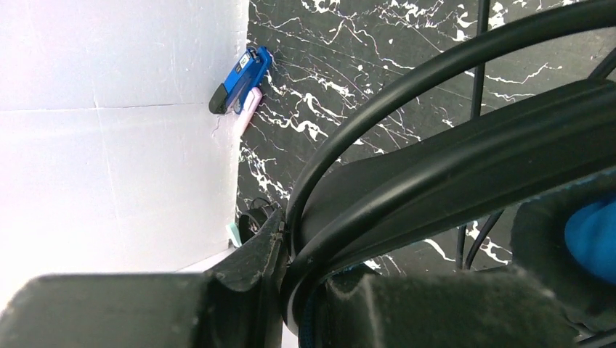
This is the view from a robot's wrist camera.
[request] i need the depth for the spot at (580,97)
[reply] 6 cm
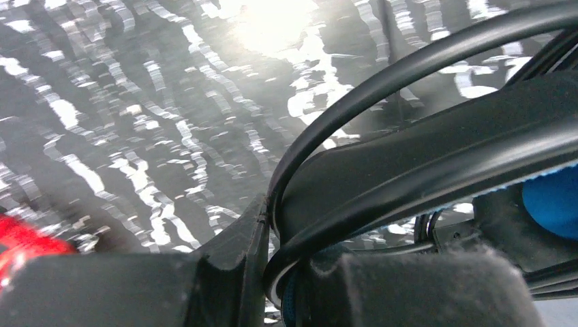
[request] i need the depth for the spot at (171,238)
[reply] 34 cm
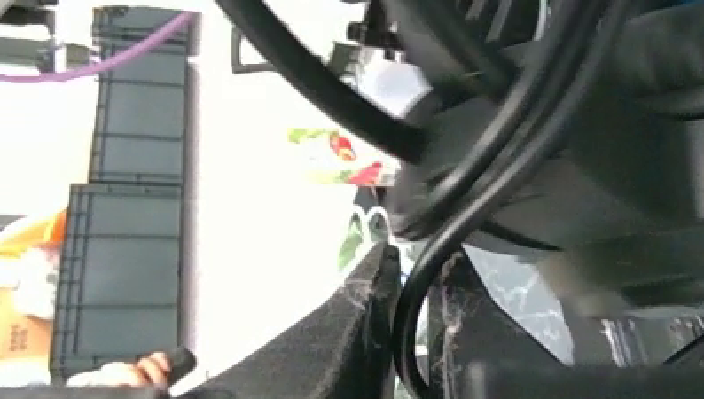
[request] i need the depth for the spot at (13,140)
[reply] 268 cm
